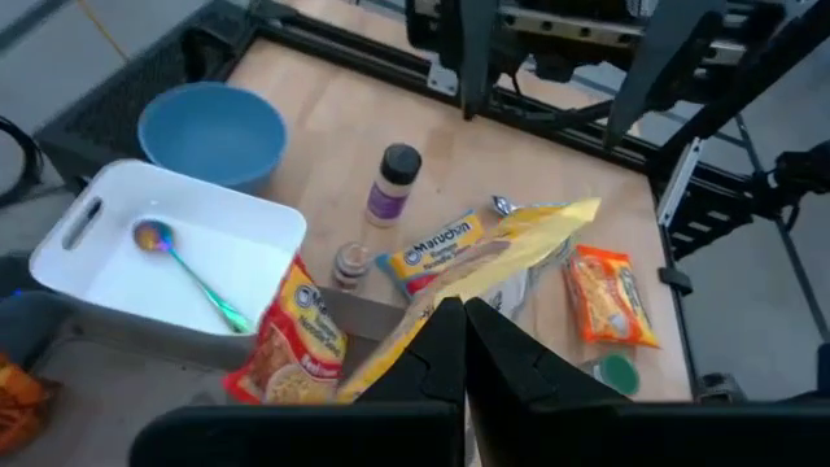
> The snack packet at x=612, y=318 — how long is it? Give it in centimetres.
14
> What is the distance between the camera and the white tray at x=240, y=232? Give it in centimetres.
47
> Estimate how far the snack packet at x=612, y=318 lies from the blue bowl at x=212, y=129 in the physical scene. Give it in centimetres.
55
